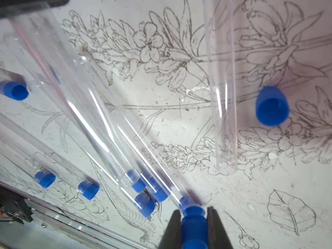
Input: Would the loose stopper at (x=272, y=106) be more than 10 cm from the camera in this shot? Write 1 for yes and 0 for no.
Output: 0
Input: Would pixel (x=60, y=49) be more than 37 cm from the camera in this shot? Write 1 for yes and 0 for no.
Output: 0
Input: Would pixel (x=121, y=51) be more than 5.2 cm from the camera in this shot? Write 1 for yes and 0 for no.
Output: 1
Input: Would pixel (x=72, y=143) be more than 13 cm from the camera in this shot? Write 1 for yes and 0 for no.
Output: 1
